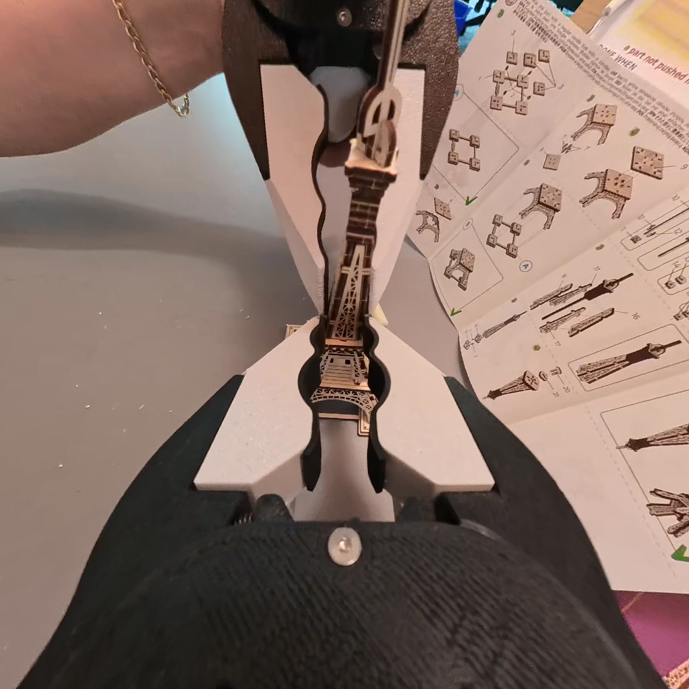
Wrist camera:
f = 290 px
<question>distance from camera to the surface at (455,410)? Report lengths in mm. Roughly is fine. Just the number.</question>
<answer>81</answer>
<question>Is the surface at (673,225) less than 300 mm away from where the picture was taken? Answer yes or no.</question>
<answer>yes</answer>
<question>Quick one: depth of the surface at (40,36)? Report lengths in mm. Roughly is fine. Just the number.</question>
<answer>161</answer>
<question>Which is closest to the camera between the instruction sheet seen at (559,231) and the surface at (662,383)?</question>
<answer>surface at (662,383)</answer>
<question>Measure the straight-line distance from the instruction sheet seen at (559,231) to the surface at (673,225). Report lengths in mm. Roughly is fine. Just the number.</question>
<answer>51</answer>
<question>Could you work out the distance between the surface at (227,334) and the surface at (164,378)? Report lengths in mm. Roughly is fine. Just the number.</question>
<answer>53</answer>
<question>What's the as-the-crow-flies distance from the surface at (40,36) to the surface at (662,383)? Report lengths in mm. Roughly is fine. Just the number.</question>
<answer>384</answer>
